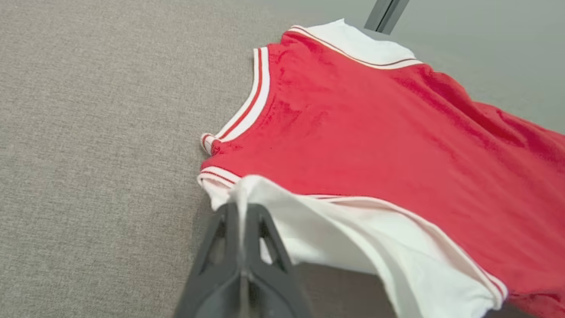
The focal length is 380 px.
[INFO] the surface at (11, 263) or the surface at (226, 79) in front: surface at (11, 263)
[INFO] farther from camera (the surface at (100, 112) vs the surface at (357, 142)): surface at (357, 142)
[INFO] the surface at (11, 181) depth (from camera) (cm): 21.6
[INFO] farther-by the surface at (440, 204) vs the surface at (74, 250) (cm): 8.8
